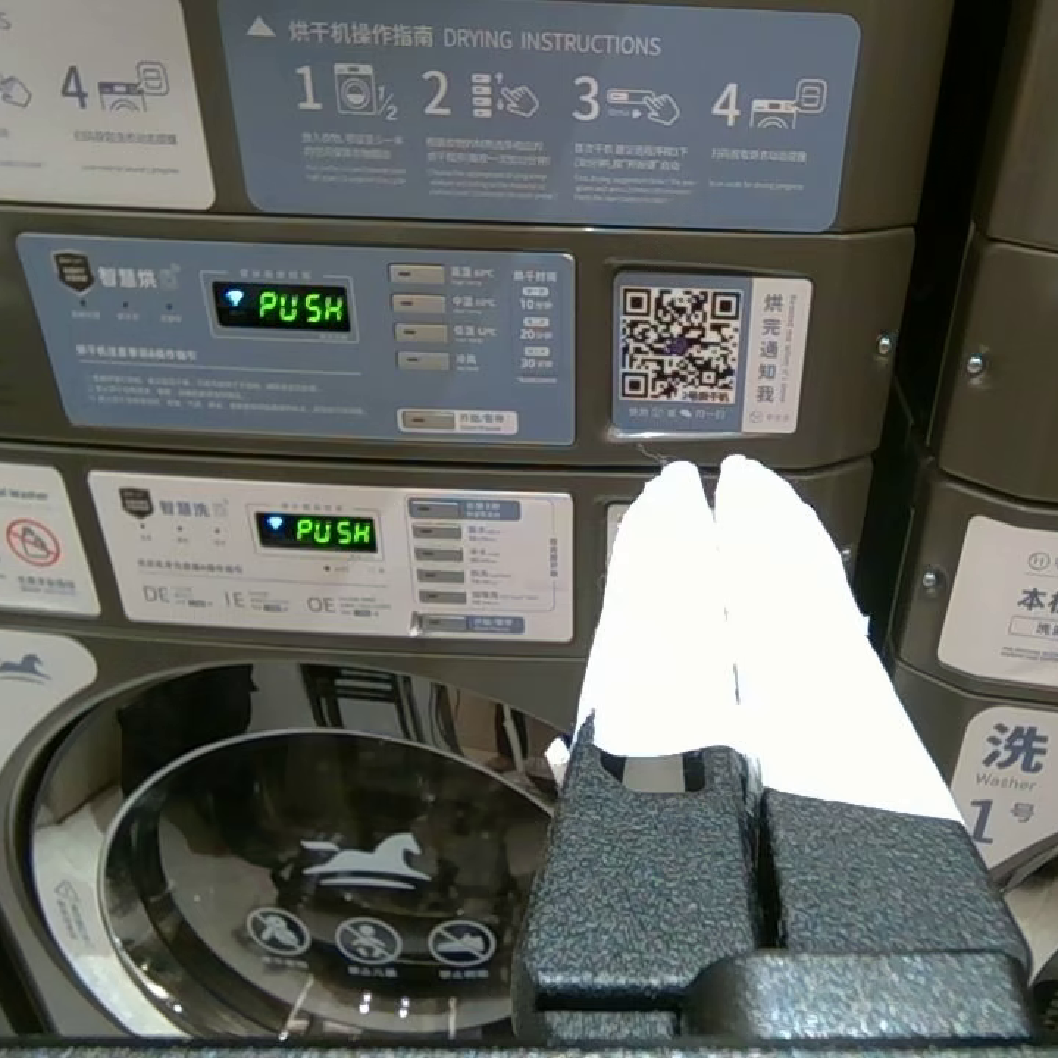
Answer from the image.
Planning a pinch grasp: is the QR code sticker at [678, 335] narrower than the 12cm finger gap?
Yes.

What is the depth value of the QR code sticker at [678, 335]? Measure in centimetres. Just the number.
49.2

